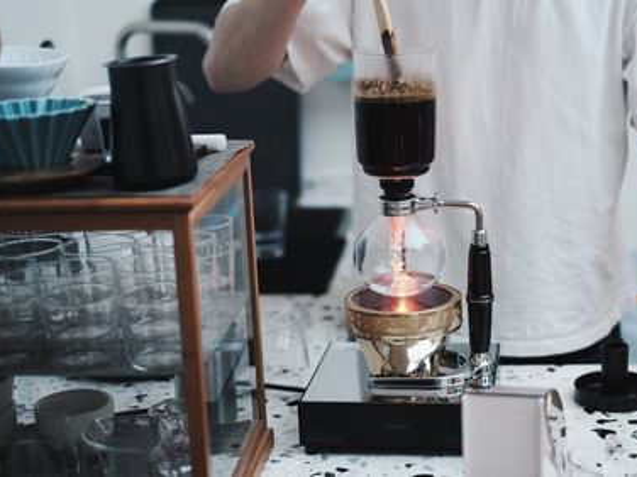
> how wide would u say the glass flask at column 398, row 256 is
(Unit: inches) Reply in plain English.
The glass flask at column 398, row 256 is approximately 3.7 inches in width.
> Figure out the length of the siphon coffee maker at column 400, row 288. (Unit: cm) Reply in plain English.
Judging from the image, the siphon coffee maker at column 400, row 288 is about 41.5 centimetres long.
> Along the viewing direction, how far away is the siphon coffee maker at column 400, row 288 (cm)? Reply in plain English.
The distance from the camera to the siphon coffee maker at column 400, row 288 is 173.3 centimetres.
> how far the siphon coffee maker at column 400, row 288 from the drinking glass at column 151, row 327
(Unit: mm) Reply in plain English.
Taking depth into account, the siphon coffee maker at column 400, row 288 and the drinking glass at column 151, row 327 are 277 millimetres apart.
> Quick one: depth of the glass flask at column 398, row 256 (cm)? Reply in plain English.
The glass flask at column 398, row 256 sits 171.8 centimetres from the camera.
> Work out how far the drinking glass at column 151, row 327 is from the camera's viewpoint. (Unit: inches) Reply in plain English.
The drinking glass at column 151, row 327 sits 63.2 inches from the camera.
